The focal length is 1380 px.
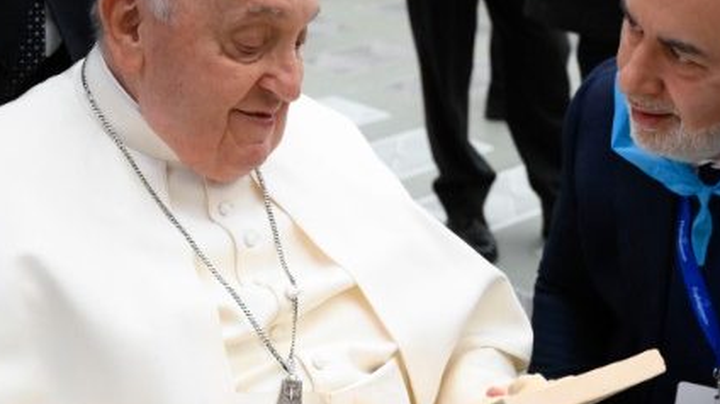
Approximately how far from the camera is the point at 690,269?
7.45ft

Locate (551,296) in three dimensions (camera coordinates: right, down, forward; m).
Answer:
(0.36, 0.18, 2.58)

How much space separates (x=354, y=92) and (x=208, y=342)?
5.02 meters

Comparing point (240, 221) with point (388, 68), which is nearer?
point (240, 221)

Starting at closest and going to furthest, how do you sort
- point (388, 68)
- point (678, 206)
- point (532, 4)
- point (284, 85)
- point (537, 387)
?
point (537, 387) < point (284, 85) < point (678, 206) < point (532, 4) < point (388, 68)

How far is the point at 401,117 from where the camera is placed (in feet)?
21.4

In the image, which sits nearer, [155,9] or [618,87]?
[155,9]

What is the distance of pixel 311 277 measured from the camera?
210 centimetres

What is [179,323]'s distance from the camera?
1.90m

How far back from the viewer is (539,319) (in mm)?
2568

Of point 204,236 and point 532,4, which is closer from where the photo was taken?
point 204,236

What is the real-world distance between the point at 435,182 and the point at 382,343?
3.07 metres

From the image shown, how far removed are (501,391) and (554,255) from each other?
0.76 metres

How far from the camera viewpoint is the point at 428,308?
2.14 m

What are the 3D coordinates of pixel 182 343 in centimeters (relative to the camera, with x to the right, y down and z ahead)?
(-24, 19, 189)

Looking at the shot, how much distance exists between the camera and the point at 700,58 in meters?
2.06

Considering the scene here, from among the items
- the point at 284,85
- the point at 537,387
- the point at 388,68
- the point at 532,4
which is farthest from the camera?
the point at 388,68

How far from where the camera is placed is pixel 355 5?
863cm

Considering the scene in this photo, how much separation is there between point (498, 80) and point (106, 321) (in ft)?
15.2

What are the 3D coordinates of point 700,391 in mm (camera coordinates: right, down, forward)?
(574, 319, 2300)

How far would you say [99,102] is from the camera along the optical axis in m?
2.06

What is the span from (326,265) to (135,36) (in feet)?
1.52

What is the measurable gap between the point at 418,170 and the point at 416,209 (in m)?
3.54
